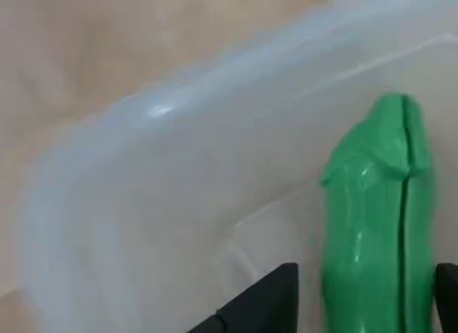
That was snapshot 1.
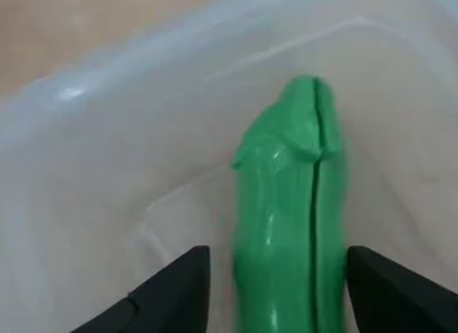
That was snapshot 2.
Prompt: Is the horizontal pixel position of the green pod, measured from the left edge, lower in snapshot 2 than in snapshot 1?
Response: yes

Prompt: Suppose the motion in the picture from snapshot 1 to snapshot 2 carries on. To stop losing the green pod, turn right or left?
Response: left

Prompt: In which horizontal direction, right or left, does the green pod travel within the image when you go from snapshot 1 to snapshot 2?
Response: left

